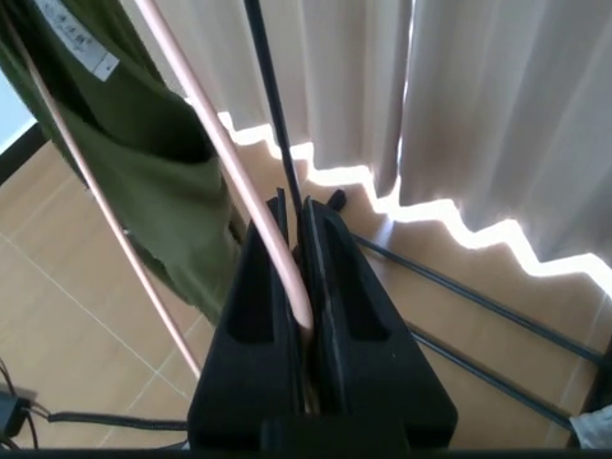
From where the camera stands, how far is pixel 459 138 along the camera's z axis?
3.005ft

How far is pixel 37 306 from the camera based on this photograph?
1.214 m

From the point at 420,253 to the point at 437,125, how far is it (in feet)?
1.250

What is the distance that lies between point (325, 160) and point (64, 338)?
0.923 meters

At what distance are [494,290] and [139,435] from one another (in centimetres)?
96.2

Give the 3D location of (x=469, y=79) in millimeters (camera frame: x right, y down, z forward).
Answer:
(290, -268, 776)

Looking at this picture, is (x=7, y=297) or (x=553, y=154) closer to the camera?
(x=553, y=154)

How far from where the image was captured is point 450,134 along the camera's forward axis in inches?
35.92

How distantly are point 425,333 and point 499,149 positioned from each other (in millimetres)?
468

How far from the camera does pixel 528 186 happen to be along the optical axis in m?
0.959

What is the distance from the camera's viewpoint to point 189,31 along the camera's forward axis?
0.968 m

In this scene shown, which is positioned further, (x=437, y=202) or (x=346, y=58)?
(x=437, y=202)

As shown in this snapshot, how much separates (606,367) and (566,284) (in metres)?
0.199

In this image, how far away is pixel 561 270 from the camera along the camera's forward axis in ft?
3.562

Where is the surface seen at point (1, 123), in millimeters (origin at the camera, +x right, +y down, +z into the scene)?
(-1143, -401, 1450)

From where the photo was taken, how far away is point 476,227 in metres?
1.113

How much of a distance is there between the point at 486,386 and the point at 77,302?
3.714ft

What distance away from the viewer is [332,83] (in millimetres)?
913

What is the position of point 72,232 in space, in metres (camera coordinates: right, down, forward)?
(-0.778, 0.010, 1.312)

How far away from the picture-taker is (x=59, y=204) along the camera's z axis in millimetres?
1369
